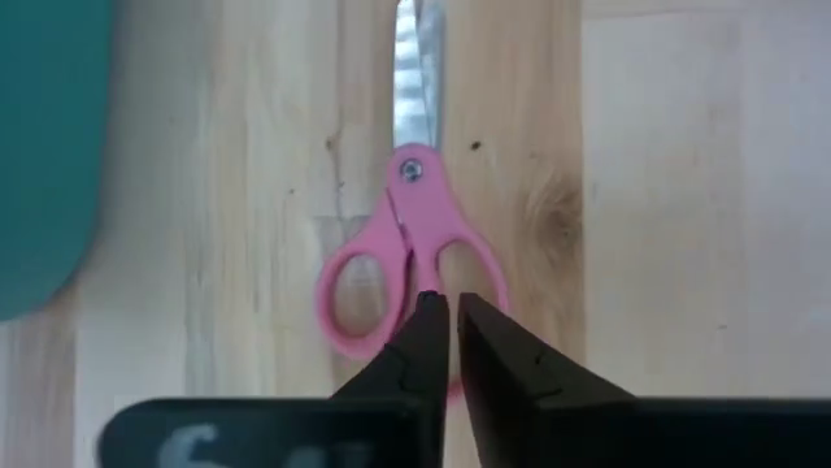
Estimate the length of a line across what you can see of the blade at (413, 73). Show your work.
Physical span ≈ 1.5 cm
Edges: (394, 73), (440, 74)
Span in the image = sqrt((440 - 394)^2 + (74 - 73)^2) = 46 px
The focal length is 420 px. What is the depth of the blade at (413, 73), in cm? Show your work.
Depth = focal length * physical span / span in the image = 420 * 1.5 / 46 = 13.7 cm
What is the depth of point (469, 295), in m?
0.104
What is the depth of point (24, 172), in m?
0.116
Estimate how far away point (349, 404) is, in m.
0.035
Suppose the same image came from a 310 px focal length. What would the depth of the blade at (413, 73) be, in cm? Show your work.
Depth = focal length * physical span / span in the image = 310 * 1.5 / 46 = 10.1 cm
